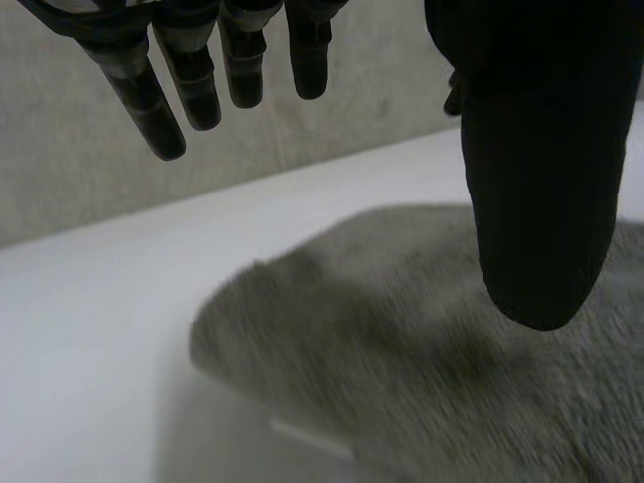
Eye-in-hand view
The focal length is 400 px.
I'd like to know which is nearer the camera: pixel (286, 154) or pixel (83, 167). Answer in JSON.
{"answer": "pixel (83, 167)"}

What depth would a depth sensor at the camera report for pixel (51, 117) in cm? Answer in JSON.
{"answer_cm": 50.2}

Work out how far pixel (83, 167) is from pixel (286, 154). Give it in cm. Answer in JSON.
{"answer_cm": 29.7}

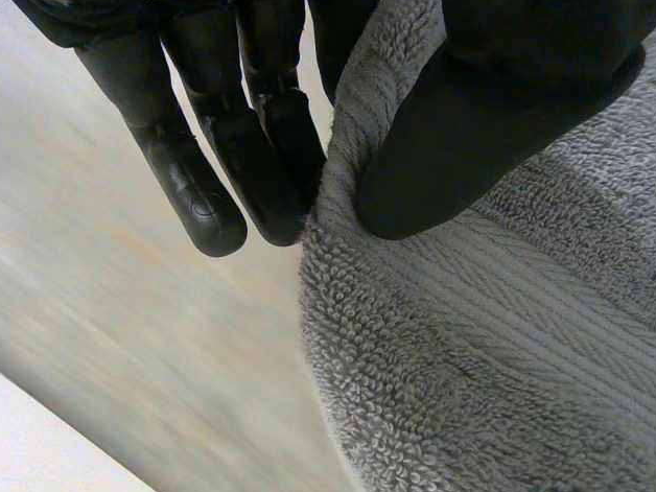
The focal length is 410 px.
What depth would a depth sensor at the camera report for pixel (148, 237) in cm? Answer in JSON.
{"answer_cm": 53.1}

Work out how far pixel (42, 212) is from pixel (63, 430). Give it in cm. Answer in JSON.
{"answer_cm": 28.9}

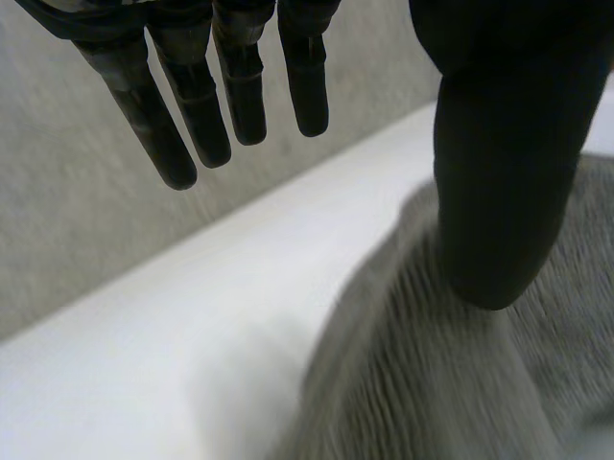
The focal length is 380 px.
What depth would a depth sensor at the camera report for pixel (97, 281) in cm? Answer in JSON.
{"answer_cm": 64.4}

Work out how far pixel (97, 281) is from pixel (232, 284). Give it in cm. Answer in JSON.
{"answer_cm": 30.2}

